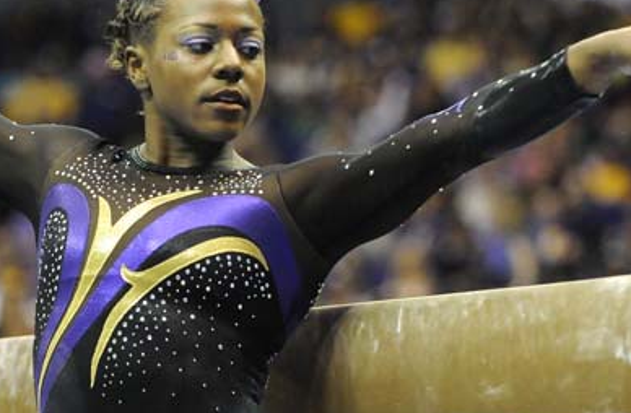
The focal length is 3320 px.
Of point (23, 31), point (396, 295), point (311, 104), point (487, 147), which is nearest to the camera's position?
point (487, 147)

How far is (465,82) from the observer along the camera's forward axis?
20950mm

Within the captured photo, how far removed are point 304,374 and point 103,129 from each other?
1792 cm

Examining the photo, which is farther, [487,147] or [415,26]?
[415,26]

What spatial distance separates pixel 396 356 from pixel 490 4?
18182mm

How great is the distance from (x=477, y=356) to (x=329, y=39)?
1962 centimetres

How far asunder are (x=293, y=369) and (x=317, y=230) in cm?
58

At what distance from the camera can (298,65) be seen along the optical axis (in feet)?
78.8

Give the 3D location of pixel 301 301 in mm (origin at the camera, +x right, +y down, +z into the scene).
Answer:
(-22, 152, 5282)

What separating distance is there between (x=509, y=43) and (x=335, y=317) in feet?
52.5

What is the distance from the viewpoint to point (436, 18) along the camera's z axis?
24.6 metres

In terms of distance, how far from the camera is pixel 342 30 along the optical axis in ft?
84.8

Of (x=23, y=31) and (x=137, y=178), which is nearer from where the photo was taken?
(x=137, y=178)

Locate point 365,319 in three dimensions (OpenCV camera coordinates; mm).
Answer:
(85, 193, 5667)

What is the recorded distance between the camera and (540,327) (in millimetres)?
5372

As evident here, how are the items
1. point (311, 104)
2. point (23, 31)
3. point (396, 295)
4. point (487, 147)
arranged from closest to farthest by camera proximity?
point (487, 147) → point (396, 295) → point (311, 104) → point (23, 31)

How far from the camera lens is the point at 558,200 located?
17.3 metres

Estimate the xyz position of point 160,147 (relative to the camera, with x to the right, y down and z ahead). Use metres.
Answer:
(-0.26, -0.10, 5.54)

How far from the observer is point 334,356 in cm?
567

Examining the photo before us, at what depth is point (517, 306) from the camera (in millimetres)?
5430

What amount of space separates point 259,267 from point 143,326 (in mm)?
203

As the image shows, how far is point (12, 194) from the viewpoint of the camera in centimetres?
577

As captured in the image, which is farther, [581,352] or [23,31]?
[23,31]
